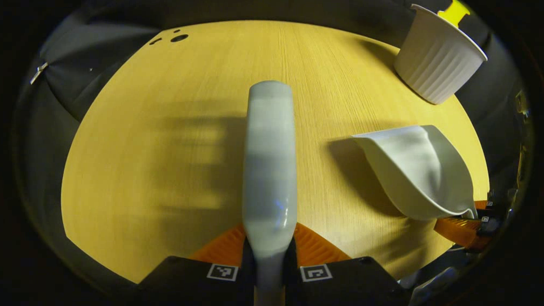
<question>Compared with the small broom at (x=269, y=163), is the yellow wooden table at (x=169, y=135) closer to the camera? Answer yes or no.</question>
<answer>no</answer>
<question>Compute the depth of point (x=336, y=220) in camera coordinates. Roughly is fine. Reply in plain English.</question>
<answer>The camera sees point (x=336, y=220) at a depth of 6 inches.</answer>
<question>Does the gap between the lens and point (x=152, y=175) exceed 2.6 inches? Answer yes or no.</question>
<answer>yes</answer>
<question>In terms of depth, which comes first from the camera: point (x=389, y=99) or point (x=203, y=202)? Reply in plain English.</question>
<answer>Measured from the camera, the closer of point (x=389, y=99) and point (x=203, y=202) is point (x=203, y=202).</answer>
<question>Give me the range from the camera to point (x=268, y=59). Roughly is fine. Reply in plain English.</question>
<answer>The estimated depth of point (x=268, y=59) from the camera is 10 inches.</answer>
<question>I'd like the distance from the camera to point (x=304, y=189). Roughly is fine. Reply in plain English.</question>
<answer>Measured from the camera, point (x=304, y=189) is 7 inches away.</answer>
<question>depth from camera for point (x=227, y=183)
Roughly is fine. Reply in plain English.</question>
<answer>The camera's distance to point (x=227, y=183) comes out to 7 inches.</answer>
